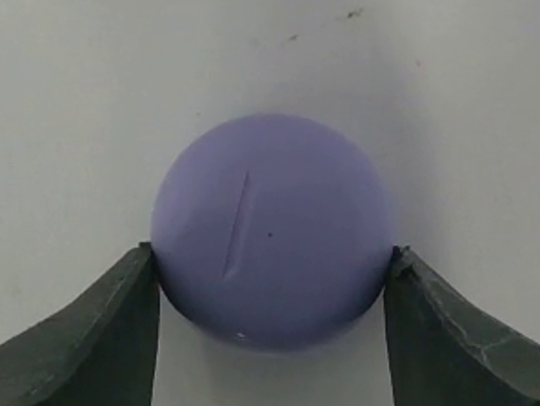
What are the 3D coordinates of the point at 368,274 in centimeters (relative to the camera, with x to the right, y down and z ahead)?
(1.9, 1.4, 13.8)

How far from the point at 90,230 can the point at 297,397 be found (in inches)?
2.31

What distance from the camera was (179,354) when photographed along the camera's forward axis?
0.515 feet

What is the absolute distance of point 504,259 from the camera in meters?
0.155

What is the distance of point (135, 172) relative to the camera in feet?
0.525

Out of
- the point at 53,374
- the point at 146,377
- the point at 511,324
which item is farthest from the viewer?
the point at 511,324

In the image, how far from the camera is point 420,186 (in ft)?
0.514

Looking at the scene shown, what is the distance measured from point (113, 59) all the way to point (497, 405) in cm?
11.9

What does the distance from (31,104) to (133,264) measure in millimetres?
54

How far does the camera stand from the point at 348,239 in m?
0.137

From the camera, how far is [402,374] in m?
0.124

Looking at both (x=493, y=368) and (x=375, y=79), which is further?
(x=375, y=79)

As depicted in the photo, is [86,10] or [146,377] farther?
[86,10]

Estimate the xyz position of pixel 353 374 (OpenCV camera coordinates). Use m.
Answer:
(0.018, 0.037, 0.155)

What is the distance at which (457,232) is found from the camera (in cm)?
15.6

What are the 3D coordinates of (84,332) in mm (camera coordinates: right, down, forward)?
(-25, 18, 99)

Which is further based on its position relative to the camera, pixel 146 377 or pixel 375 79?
pixel 375 79

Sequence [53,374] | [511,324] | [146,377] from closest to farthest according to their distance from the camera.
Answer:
1. [53,374]
2. [146,377]
3. [511,324]

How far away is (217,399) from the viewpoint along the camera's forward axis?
6.14 inches

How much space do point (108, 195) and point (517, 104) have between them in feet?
0.308

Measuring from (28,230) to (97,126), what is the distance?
2.8 cm

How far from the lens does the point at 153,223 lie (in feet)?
0.464
